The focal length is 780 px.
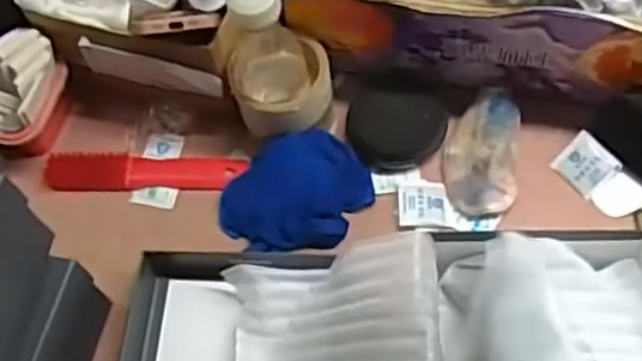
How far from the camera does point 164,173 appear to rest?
75.7cm

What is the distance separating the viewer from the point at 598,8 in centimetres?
60.7

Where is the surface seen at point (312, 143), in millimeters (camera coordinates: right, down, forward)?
(-8, -34, 710)

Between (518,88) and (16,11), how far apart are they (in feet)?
1.543

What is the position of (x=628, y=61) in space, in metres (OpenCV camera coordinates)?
(0.264, -0.102, 0.655)

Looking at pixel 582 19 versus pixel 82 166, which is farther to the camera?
pixel 82 166

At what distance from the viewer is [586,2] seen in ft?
1.995

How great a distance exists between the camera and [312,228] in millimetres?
685

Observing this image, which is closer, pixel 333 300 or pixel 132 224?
pixel 333 300

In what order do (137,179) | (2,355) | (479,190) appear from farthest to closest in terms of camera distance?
(137,179) → (479,190) → (2,355)

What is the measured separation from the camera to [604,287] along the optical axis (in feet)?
1.899

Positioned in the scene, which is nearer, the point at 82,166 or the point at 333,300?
the point at 333,300

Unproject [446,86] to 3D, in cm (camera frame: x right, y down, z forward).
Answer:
(11.9, -8.9, 73.4)

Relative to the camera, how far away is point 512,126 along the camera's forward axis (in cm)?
71.0

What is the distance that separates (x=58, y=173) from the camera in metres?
0.751

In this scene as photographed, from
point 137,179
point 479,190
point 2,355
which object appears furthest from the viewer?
point 137,179

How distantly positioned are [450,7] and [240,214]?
0.861 ft

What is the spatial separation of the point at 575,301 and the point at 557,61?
22.0 cm

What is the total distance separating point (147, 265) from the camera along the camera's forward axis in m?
0.675

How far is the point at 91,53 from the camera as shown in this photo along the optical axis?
2.358 feet

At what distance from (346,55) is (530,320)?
34.3 cm

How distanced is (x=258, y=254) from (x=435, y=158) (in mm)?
187

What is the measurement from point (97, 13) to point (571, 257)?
46.6 cm
